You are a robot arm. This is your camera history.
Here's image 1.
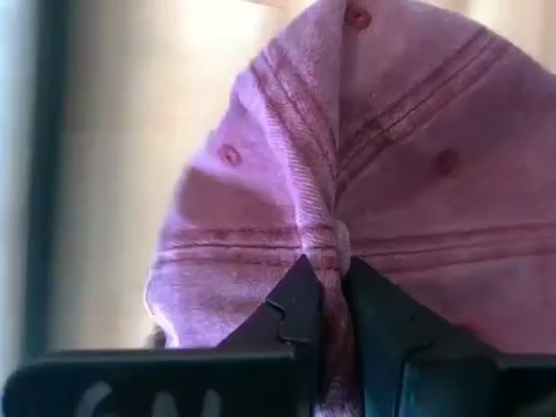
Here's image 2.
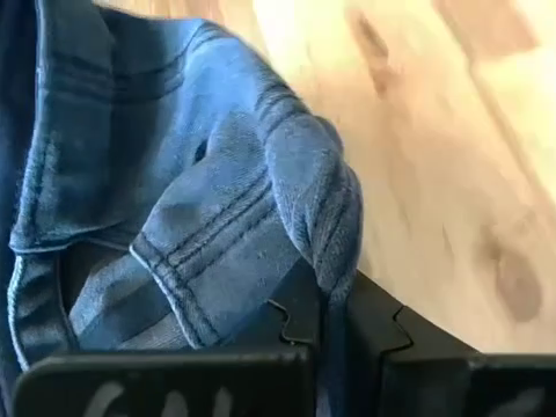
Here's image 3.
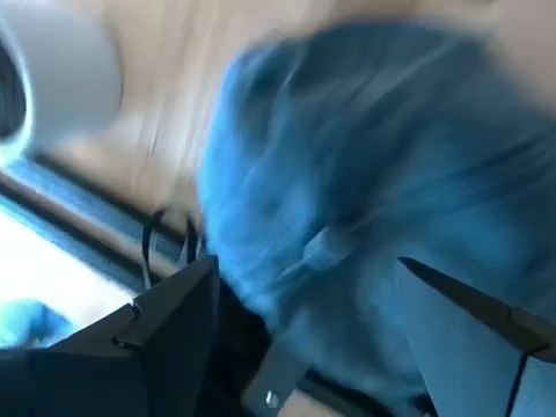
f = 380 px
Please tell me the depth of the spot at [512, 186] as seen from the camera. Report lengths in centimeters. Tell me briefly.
I'd say 19.7 centimetres.
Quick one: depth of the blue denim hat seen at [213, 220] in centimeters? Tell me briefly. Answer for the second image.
12.7 centimetres from the camera.
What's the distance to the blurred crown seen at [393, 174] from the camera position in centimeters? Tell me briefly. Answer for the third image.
Its depth is about 20.2 centimetres.
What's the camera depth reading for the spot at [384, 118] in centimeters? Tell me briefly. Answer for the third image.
About 19.8 centimetres.
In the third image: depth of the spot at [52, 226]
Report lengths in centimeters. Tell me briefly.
Close to 36.1 centimetres.
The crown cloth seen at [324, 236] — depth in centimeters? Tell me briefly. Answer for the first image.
About 9.0 centimetres.
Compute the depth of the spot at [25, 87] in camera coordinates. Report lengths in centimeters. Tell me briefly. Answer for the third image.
22.3 centimetres from the camera.
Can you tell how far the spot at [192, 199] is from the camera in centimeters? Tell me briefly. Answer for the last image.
30.1 centimetres.
